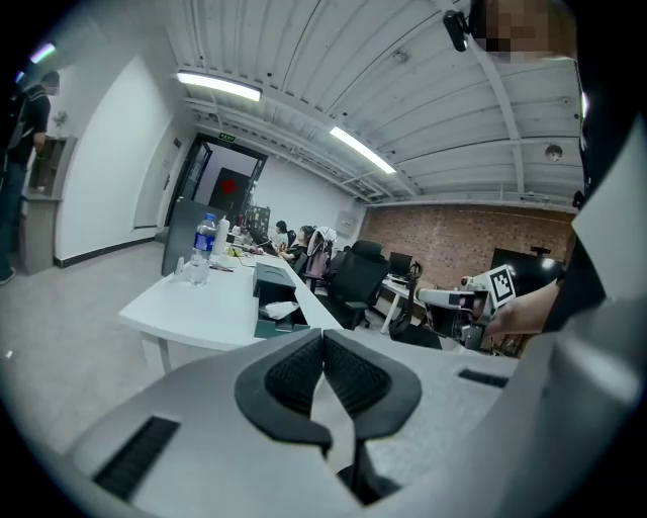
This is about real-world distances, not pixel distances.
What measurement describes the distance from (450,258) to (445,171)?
154.1 cm

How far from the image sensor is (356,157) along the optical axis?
8.890 feet

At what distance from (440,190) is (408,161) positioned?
45.49 inches

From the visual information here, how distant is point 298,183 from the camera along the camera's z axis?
365.3 cm

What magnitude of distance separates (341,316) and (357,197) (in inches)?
158.97

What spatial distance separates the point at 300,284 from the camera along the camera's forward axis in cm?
83.8

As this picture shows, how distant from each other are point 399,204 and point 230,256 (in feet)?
12.716

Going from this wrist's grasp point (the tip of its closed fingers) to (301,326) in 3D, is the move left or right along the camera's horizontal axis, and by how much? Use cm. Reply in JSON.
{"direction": "left", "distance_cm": 5.9}

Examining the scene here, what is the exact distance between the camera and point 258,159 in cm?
314.9

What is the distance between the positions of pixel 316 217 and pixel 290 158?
1.621m

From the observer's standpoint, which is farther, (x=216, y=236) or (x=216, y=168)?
(x=216, y=168)

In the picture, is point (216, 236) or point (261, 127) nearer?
point (216, 236)

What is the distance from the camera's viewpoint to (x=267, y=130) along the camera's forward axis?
2.176m

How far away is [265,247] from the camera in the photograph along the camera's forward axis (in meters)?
1.436

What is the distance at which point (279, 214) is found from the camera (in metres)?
3.632

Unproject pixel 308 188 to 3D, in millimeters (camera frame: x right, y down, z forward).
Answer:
(-364, -1802, 3790)

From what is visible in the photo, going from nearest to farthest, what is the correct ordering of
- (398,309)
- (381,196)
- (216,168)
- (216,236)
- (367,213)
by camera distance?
1. (216,236)
2. (398,309)
3. (216,168)
4. (381,196)
5. (367,213)

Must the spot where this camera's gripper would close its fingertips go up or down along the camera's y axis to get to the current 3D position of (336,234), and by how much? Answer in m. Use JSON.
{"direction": "up", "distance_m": 0.359}

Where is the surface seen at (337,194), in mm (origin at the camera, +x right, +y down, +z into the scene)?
(413, -1782, 4148)

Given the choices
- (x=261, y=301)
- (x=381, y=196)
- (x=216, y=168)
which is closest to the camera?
(x=261, y=301)

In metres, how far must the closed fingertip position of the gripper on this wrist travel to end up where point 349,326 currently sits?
1.153

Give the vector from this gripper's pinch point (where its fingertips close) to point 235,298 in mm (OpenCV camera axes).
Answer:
(-291, 82, 333)

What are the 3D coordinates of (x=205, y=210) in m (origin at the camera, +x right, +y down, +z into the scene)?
(-0.499, -0.197, 0.542)

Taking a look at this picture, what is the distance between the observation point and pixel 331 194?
407.6cm

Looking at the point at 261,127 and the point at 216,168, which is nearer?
the point at 261,127

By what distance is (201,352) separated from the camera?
23.4 cm

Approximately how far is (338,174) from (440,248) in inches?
113.11
